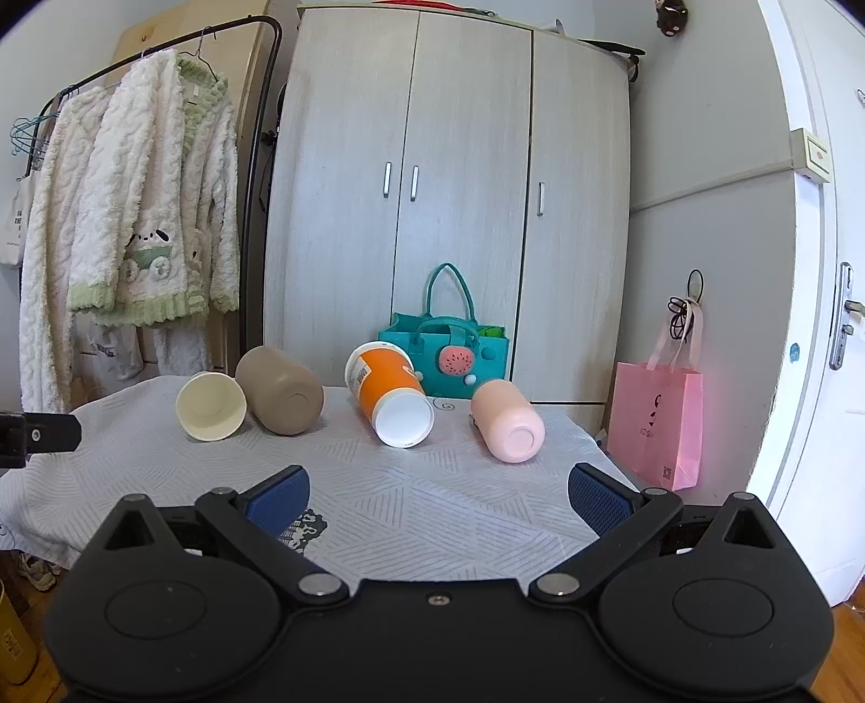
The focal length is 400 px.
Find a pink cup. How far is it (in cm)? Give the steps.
Position in the image: (507, 420)
Edges: (483, 439), (530, 403)
Apparent size = √((530 - 483)² + (439 - 403)²) = 59 px
Actual size ≈ 5.7 cm
Distance from the camera = focal length · actual size / apparent size = 400 · 5.7 / 59 = 38.6 cm
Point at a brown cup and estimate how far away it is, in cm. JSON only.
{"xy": [280, 390], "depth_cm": 36.8}
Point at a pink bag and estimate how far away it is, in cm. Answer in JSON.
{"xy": [656, 422], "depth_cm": 84.4}
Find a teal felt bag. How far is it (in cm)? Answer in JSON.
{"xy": [444, 359], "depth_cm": 87.9}
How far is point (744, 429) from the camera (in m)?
0.615
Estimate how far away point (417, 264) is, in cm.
103.3
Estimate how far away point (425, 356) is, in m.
0.891
